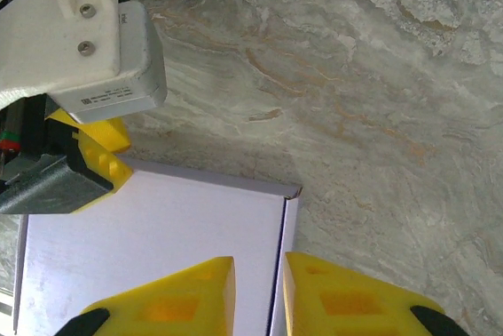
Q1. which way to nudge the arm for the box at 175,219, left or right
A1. Left

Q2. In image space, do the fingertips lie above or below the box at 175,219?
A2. Below

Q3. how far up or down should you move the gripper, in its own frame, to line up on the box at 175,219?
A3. Down: 7cm

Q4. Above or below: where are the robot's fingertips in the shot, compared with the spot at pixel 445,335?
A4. Above

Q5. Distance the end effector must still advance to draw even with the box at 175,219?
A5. About 11cm

